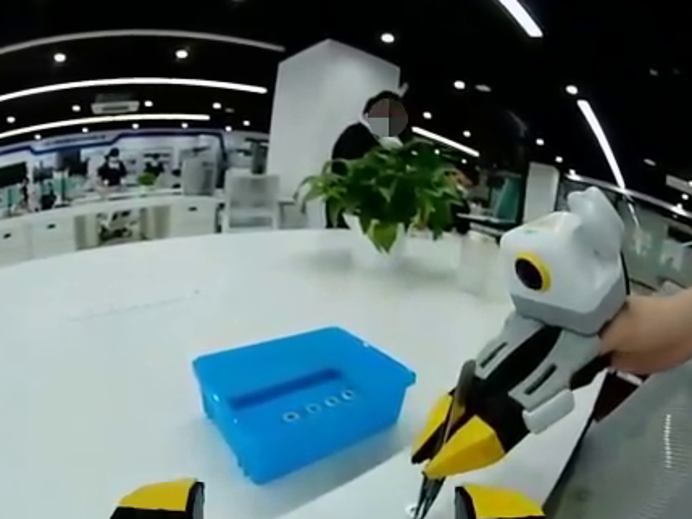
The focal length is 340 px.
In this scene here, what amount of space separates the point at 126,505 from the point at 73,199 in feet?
18.460

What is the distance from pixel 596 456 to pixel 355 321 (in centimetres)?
39.1

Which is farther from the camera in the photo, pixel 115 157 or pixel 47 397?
pixel 115 157

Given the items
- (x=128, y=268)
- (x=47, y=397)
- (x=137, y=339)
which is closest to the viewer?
(x=47, y=397)

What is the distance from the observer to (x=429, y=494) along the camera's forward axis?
0.572ft

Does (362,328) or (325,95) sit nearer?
(362,328)

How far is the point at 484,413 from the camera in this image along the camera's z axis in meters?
0.169

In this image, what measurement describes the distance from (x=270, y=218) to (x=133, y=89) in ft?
11.302

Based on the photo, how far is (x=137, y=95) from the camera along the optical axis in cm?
405.3

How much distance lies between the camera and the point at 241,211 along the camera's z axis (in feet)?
9.510

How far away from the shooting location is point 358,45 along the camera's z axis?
3120 mm

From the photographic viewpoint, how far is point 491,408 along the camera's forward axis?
0.553 feet

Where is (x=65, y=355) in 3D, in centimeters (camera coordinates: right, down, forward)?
(-35.8, 10.3, 31.2)

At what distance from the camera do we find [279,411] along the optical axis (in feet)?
0.936

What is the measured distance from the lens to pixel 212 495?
0.601 feet

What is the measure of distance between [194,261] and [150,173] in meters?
4.664

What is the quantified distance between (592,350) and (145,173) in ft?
17.883

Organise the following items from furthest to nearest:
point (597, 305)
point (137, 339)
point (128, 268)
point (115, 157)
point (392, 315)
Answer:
point (115, 157) → point (128, 268) → point (392, 315) → point (137, 339) → point (597, 305)

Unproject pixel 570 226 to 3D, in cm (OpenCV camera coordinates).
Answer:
(12.8, -2.5, 16.6)

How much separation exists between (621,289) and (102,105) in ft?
19.168

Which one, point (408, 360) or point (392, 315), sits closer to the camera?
point (408, 360)

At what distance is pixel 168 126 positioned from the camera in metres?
4.435

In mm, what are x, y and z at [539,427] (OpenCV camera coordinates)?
(111, 89, 152)
